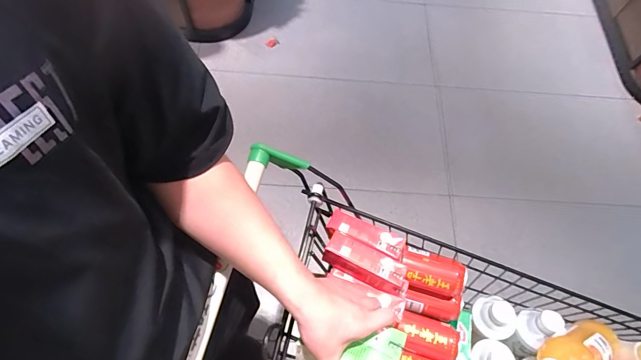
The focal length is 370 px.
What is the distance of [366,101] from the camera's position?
6.067ft

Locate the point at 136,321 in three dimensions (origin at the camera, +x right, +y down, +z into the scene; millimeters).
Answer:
(-149, 114, 296)

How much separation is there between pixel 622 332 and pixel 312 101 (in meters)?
1.463

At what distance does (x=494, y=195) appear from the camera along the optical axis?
63.82 inches

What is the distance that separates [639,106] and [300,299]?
2371mm

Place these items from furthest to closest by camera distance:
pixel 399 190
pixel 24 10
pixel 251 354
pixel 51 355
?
pixel 399 190 → pixel 251 354 → pixel 51 355 → pixel 24 10

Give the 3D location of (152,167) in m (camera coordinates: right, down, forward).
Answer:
(-0.152, -0.011, 0.332)

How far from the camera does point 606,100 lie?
80.53 inches

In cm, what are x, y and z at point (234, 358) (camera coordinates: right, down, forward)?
(-29.5, 61.2, 125.2)

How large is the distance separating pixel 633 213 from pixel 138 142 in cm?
206.4

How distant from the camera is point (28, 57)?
180 mm

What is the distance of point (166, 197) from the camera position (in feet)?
1.256

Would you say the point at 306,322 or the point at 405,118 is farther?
the point at 405,118

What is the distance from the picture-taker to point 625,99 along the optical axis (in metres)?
2.009

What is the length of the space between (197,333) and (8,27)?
36.6 cm

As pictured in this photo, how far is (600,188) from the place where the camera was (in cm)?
173.7

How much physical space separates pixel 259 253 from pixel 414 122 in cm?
159.7

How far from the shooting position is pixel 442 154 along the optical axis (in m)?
1.820

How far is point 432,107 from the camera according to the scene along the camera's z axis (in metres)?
1.851

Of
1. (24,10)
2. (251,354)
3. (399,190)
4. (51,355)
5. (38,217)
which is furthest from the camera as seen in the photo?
(399,190)

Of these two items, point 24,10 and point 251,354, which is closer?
point 24,10

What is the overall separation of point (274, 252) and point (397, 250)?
0.254 metres

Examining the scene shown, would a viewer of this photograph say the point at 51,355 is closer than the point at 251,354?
Yes
